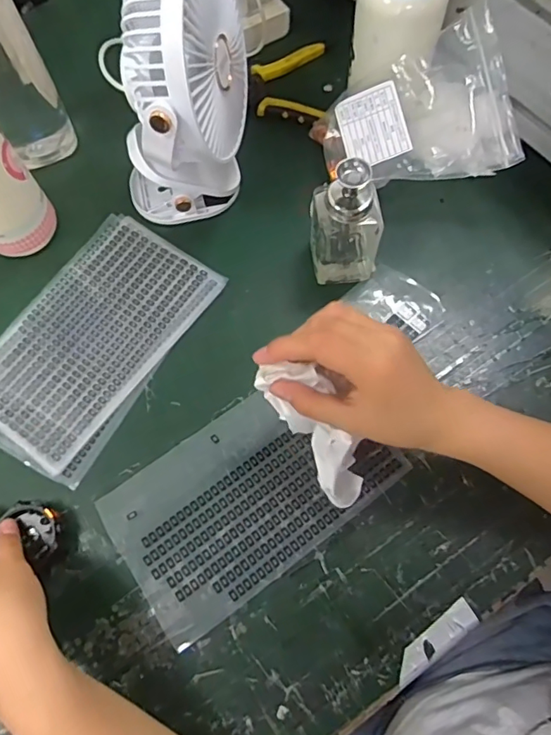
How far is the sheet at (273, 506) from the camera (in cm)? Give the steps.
Endpoints: (159, 624), (404, 455)
Real size ~ 24.2 cm
Size in the image = sqrt((404 - 159)**2 + (624 - 455)**2) = 298 px
Focal length ~ 500 px
Distance from the camera = focal length * real size / size in the image = 500 * 24.2 / 298 = 40.6 cm
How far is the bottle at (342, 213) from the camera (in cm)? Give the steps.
Endpoints: (347, 158), (346, 283)
Real size ~ 10.6 cm
Size in the image = sqrt((347 - 346)**2 + (283 - 158)**2) = 125 px
Distance from the camera = focal length * real size / size in the image = 500 * 10.6 / 125 = 42.4 cm
